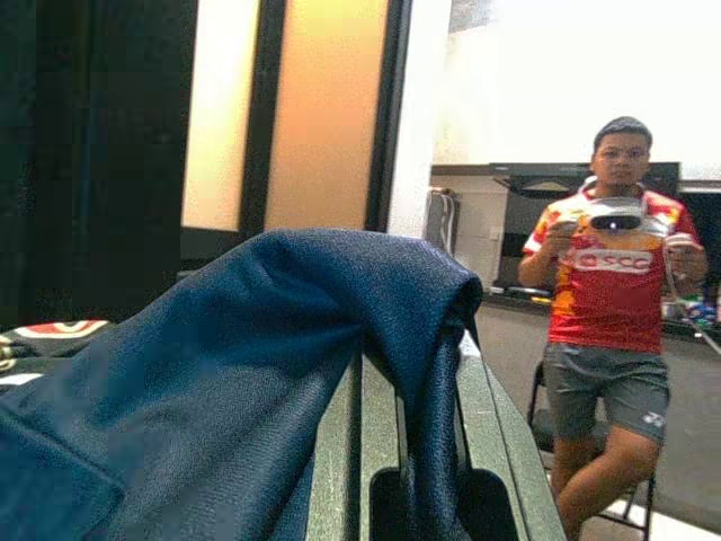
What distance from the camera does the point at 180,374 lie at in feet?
0.396

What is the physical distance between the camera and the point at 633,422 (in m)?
1.211

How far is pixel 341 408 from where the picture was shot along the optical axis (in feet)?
0.245

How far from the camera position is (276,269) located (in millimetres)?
111

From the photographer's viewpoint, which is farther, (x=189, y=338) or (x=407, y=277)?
(x=189, y=338)

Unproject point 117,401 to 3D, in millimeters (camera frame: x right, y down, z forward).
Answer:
(-67, 38, 125)

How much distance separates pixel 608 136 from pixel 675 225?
0.323 meters

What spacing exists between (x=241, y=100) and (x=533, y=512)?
0.937 meters

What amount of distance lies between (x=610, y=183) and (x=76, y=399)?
152.2cm

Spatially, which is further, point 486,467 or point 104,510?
point 104,510

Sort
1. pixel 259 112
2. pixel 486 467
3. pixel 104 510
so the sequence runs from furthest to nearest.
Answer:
pixel 259 112 > pixel 104 510 > pixel 486 467

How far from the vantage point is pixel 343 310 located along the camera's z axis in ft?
0.321

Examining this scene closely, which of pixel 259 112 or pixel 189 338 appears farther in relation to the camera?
pixel 259 112

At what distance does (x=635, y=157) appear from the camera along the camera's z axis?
132.7 centimetres

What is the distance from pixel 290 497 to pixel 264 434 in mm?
14

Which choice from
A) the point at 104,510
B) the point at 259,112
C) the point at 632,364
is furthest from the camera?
the point at 632,364

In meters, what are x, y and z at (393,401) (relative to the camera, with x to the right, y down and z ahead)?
(0.005, 0.022, 0.074)

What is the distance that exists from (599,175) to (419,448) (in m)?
1.538

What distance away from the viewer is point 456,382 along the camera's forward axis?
0.256 ft

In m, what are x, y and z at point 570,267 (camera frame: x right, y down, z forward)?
(0.659, 0.012, 1.435)

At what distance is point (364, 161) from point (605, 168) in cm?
78.2

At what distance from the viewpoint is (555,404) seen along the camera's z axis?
4.504ft

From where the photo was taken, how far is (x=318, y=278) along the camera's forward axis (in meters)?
0.101
